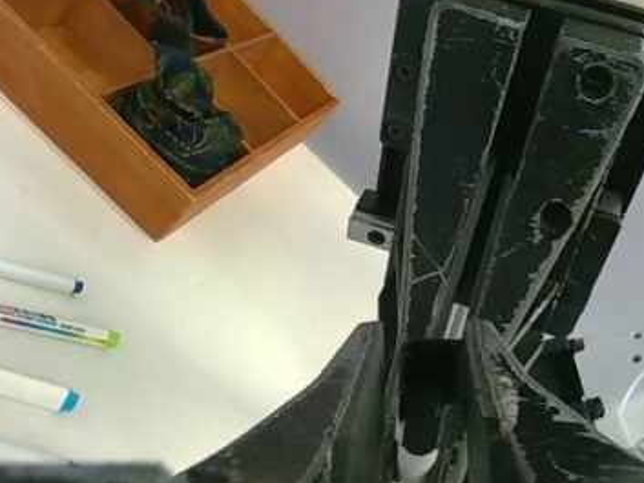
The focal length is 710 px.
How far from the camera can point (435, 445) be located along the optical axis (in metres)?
0.159

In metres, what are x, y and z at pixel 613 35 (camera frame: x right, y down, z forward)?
(0.063, -0.045, 0.148)

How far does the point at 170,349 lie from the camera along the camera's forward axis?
17.79 inches

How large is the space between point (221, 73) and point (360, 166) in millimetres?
193

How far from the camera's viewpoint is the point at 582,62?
0.147 m

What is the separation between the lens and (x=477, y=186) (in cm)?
16.4

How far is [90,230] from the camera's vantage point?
469 millimetres

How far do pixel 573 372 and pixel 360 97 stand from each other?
1.236 feet

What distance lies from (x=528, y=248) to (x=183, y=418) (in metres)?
0.312

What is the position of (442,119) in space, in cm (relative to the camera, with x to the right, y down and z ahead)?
(2.8, -2.8, 16.2)

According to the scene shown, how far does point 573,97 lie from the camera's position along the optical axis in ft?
0.495

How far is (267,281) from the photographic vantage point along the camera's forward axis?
54.5 cm

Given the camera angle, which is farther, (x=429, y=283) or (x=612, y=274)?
(x=612, y=274)

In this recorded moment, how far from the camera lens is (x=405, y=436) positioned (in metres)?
0.159

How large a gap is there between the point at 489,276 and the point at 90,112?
14.46 inches

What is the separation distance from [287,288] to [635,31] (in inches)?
16.60

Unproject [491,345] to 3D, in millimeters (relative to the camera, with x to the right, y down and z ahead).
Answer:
(30, 18, 123)

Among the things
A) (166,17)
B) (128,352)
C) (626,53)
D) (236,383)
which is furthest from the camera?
(166,17)

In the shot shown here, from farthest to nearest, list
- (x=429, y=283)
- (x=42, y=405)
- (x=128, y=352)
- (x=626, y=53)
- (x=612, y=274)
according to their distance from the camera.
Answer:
(x=612, y=274), (x=128, y=352), (x=42, y=405), (x=429, y=283), (x=626, y=53)

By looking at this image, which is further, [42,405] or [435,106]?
[42,405]

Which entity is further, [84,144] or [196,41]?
[196,41]

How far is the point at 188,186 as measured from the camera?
1.628 feet

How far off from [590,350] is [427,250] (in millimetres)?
313
